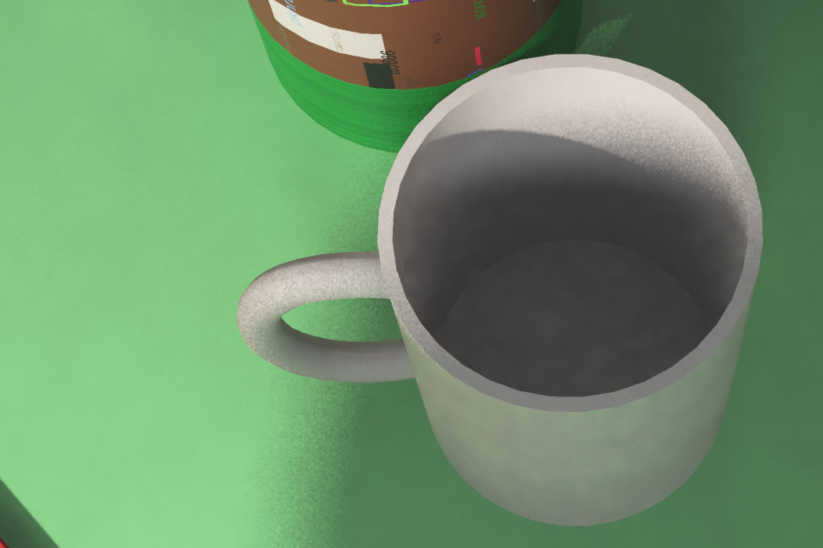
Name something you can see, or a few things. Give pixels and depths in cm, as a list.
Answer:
- mug (549,285): 47.6 cm

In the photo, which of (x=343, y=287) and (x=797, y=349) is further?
(x=797, y=349)

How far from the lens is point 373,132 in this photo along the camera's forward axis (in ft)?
1.597

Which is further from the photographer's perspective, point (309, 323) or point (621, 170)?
point (309, 323)

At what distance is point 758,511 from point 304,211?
140 mm

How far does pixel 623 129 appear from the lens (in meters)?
0.409

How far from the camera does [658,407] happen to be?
0.372 metres

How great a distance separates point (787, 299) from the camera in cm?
47.3

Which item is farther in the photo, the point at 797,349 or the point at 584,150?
the point at 797,349

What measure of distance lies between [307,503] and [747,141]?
0.486 feet

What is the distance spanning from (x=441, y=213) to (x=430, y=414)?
0.161 ft

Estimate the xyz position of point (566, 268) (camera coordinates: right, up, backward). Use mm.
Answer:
(40, 1, -477)

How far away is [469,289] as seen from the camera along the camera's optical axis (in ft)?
1.567

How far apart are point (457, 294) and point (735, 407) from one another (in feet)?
0.246

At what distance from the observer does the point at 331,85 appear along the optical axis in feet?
1.533

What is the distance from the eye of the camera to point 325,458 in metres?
0.470

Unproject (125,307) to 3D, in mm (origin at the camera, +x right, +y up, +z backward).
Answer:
(-75, -9, -489)

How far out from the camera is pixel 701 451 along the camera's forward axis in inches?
17.57
